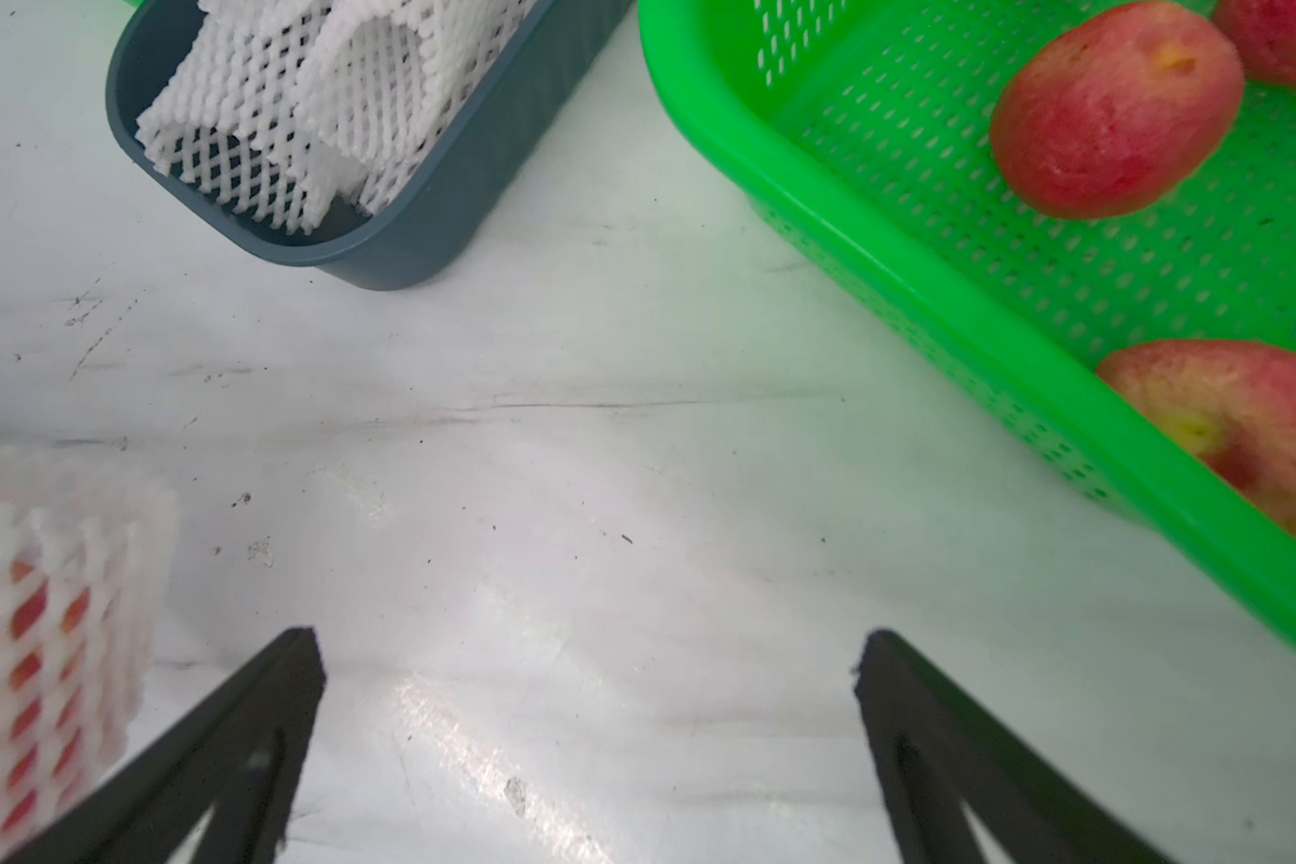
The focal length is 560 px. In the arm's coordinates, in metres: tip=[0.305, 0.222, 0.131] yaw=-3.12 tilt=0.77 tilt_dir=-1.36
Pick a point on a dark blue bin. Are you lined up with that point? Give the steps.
Dark blue bin: at (387, 250)
Spot straight below the gripper: (645, 600)
Gap right in the image ≈ -0.088 m
Gap up in the image ≈ 0.114 m
Image right, in the arm's axes = (cos(yaw), sin(yaw)) = (cos(-3.12), sin(-3.12)) = (-1.000, -0.022)
Image up, in the arm's axes = (-sin(yaw), cos(yaw)) = (0.022, -1.000)
Move = gap right × image right + gap up × image up = -0.088 × (-1.000, -0.022) + 0.114 × (0.022, -1.000) = (0.091, -0.112) m
Target = tip + move = (0.305, 0.222) + (0.091, -0.112) = (0.396, 0.110) m
Distance to move = √(0.091² + (-0.112)²) = 0.144 m
Lined up (within 0.02 m)? 0.144 ≥ 0.02, so no
